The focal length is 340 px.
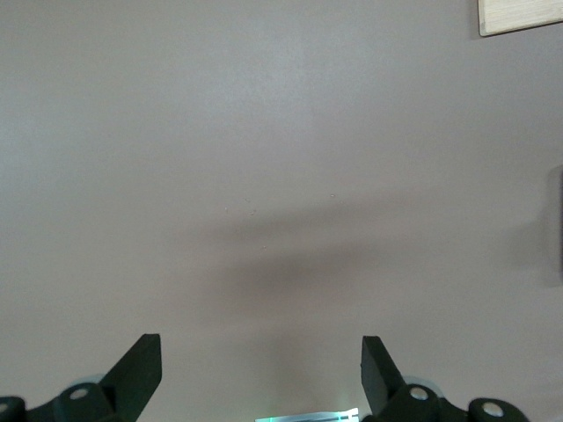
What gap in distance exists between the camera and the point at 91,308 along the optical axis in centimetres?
59.9

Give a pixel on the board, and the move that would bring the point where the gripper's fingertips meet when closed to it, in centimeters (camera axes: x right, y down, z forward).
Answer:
(519, 13), offset (33.5, -34.0, 30.3)

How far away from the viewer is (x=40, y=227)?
567 millimetres

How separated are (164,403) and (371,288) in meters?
0.447

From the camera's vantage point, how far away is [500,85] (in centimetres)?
49.9

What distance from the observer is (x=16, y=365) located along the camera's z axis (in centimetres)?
63.0

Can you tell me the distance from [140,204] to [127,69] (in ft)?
0.674

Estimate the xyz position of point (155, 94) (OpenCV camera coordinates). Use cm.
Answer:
(-19.5, -18.2, 51.3)

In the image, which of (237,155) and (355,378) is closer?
(237,155)

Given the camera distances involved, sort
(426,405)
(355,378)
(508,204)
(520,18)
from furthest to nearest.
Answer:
(355,378) > (508,204) > (520,18) > (426,405)

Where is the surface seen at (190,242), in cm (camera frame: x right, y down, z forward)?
(-15.6, 4.6, 56.6)

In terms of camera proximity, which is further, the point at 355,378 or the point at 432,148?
the point at 355,378

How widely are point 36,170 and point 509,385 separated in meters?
0.895

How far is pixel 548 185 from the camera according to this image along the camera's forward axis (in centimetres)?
53.0

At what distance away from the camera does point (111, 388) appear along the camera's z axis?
11.4cm

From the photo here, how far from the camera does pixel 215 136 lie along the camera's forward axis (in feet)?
1.725

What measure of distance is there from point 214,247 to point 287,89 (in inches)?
10.90

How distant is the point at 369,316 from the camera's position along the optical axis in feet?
1.932
